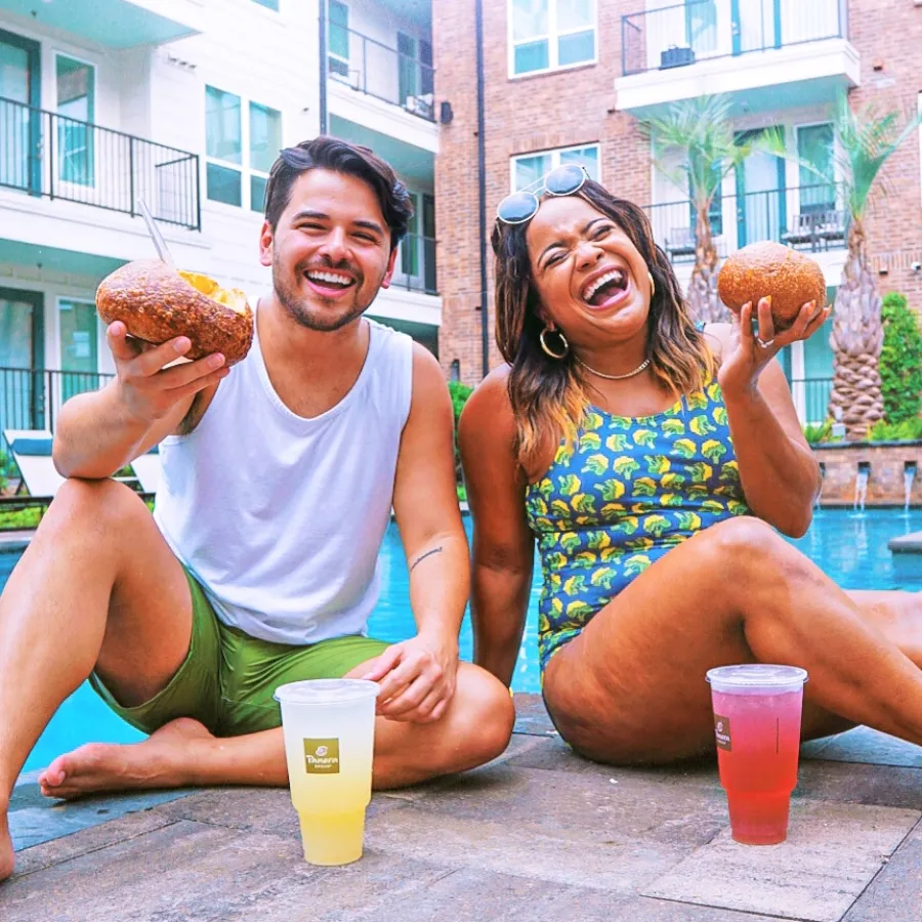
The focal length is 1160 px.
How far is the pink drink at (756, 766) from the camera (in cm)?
193.2
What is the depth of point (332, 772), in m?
1.893
